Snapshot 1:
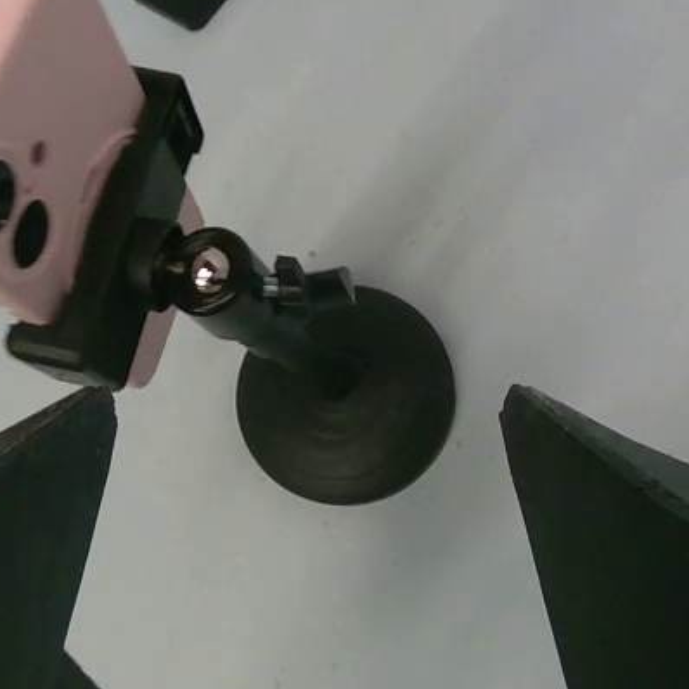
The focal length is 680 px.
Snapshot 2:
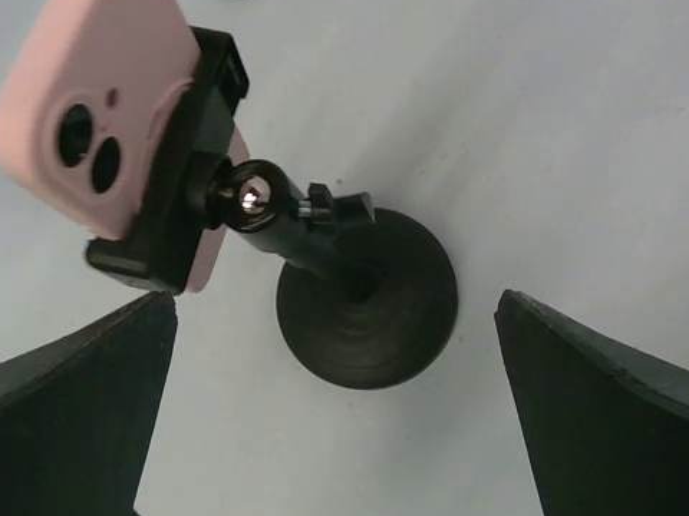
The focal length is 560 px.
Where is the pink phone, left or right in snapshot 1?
left
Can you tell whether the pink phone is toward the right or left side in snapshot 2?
left
